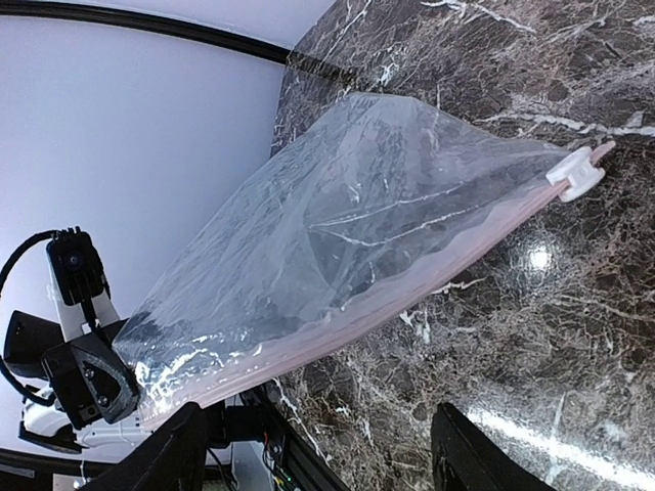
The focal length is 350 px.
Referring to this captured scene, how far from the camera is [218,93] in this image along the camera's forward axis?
711 millimetres

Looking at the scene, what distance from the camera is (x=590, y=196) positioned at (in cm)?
15.7

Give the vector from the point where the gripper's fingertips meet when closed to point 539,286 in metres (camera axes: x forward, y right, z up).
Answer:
(0.089, 0.134, 0.027)

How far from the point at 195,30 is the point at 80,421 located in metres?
0.783

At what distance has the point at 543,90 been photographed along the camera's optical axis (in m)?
0.186

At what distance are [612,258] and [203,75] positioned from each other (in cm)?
79.3

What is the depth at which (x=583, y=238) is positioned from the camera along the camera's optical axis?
6.26 inches

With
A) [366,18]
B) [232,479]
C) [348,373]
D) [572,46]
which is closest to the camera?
[572,46]

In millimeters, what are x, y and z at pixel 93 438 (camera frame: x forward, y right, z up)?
(422, -358, -307)

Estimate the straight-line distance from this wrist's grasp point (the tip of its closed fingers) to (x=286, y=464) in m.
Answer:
0.456

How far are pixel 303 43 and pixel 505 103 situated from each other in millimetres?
544

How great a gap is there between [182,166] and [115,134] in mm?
164

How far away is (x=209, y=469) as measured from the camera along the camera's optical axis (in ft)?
2.257

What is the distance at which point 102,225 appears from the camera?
0.607 meters

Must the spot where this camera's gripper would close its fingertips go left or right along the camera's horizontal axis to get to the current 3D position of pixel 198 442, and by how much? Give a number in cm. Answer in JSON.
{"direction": "left", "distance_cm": 3.5}

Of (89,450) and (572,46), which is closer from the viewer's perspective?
(572,46)

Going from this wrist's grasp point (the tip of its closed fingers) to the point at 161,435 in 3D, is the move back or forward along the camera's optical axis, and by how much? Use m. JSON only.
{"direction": "back", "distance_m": 0.022}

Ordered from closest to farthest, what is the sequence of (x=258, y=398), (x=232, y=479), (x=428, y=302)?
(x=428, y=302)
(x=258, y=398)
(x=232, y=479)

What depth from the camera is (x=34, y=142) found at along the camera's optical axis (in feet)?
1.755

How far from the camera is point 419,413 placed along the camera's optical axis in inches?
10.03

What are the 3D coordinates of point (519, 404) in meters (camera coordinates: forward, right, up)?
(0.178, 0.125, -0.099)

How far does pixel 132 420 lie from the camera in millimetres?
451

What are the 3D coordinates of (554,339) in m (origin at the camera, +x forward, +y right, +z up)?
(0.168, 0.138, -0.054)

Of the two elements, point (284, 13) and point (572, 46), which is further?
point (284, 13)

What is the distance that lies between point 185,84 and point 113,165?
0.237 m

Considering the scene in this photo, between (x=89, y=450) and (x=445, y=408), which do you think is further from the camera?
(x=89, y=450)

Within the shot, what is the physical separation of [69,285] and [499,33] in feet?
1.247
